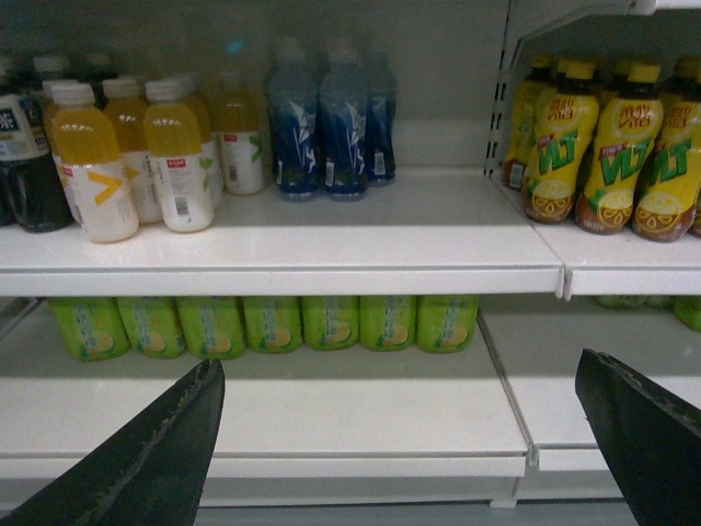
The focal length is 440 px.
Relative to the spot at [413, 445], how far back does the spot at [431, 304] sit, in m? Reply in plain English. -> Looks like 0.10 m.
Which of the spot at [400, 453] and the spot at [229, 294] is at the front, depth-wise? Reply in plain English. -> Going with the spot at [229, 294].
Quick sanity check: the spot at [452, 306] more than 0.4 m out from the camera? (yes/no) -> yes
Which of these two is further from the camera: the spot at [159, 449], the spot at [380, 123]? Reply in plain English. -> The spot at [380, 123], I'd say.
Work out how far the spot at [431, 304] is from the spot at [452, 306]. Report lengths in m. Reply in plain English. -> Just about 0.04 m.
